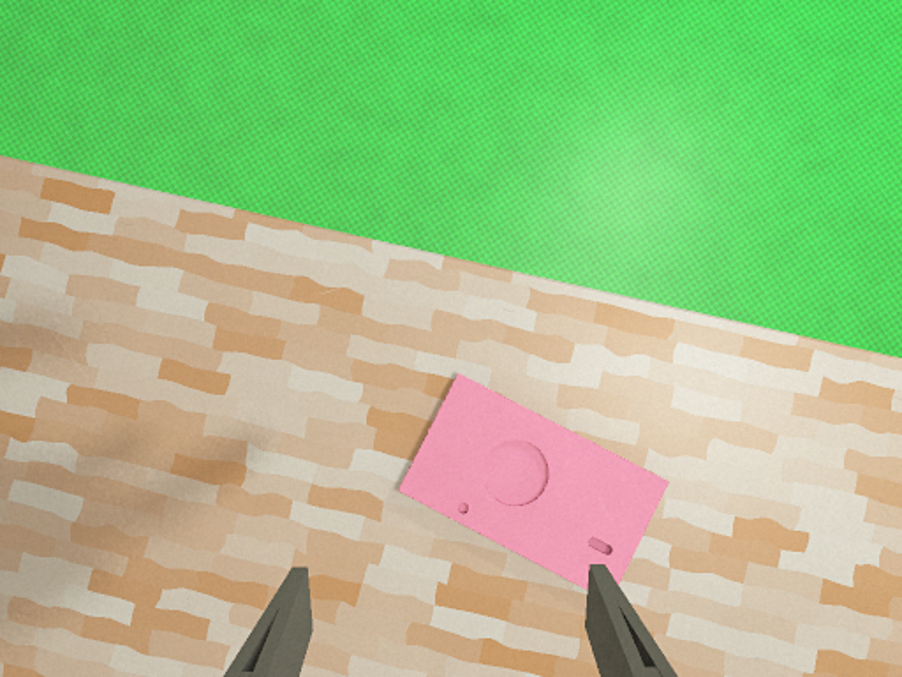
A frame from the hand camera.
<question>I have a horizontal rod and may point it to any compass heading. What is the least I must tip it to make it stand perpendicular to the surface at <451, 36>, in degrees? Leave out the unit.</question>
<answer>90</answer>
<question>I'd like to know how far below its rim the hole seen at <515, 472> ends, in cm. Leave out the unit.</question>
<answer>0.4</answer>
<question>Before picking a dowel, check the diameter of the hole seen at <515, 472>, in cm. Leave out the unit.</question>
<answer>4.7</answer>
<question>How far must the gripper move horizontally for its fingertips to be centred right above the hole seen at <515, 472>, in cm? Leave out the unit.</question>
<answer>5.0</answer>
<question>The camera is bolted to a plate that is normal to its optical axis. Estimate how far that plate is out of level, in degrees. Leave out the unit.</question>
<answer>3</answer>
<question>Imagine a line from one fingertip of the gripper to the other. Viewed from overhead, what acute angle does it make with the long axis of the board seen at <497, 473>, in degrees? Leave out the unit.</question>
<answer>28</answer>
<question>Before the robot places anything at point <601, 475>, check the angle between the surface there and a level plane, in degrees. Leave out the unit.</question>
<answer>0</answer>
